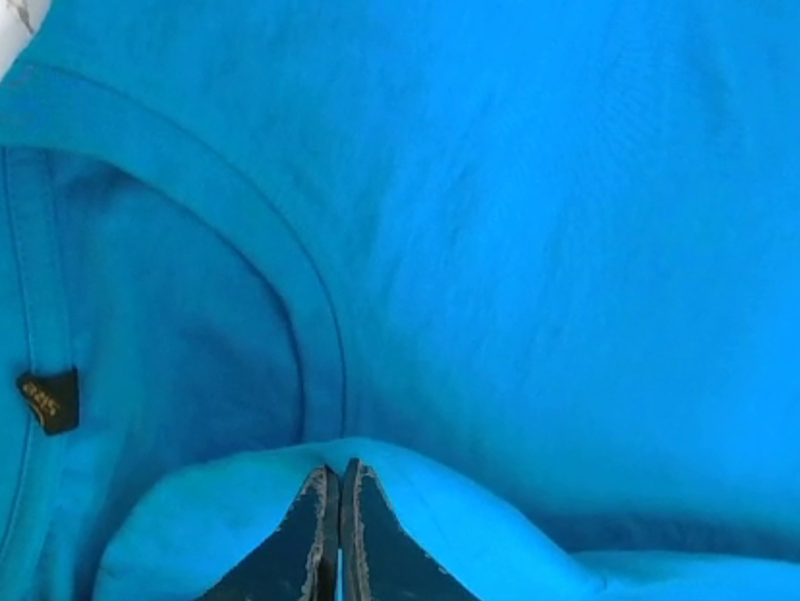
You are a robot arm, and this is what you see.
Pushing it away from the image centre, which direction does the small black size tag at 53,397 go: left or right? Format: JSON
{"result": "left"}
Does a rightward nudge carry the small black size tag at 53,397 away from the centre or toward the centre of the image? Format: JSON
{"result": "toward the centre"}
